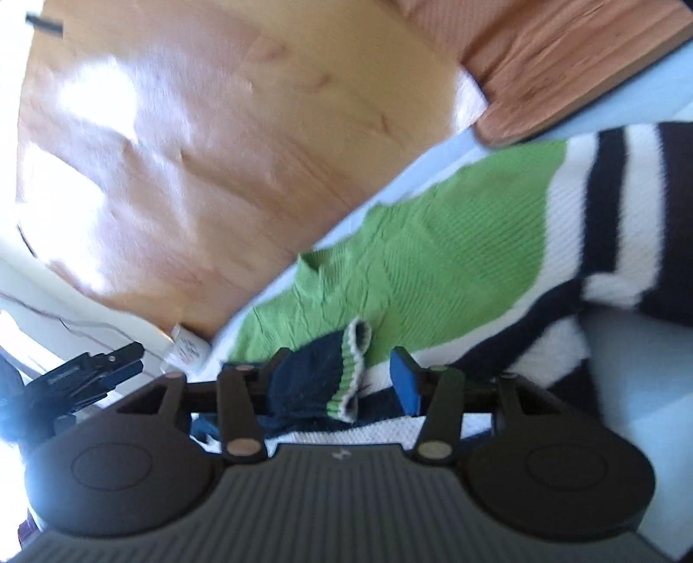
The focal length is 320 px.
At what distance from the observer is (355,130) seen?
1.071 feet

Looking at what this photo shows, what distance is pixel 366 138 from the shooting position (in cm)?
33.4

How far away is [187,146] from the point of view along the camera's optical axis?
35.7cm

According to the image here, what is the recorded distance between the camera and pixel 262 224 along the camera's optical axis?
1.451 ft

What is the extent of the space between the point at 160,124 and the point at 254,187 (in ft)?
0.509

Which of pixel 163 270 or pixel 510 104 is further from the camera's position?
pixel 163 270

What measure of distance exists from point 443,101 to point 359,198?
161 millimetres

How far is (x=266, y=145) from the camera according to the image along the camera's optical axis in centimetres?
35.2

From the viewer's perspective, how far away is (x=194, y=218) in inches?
17.43

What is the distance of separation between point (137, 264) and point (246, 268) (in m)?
0.231

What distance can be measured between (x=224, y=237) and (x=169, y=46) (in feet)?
0.947

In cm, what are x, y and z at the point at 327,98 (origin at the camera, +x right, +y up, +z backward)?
(-1.0, 18.8, -30.0)

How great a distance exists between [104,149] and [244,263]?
29.4 centimetres

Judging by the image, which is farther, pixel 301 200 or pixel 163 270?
pixel 163 270

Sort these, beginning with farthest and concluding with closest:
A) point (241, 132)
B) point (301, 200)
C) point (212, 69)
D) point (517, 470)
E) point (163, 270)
point (163, 270) → point (301, 200) → point (241, 132) → point (212, 69) → point (517, 470)

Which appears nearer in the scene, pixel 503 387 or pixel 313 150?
pixel 503 387

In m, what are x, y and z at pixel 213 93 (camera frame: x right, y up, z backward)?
(-0.140, 0.209, -0.302)

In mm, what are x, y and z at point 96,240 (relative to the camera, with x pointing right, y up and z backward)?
(-462, 73, -491)

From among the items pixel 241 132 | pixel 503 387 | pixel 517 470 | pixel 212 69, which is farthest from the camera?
pixel 241 132

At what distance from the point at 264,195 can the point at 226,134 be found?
98mm

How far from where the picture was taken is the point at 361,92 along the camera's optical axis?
0.291 meters

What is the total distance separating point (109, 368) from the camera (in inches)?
10.87

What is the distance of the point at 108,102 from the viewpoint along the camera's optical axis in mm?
304
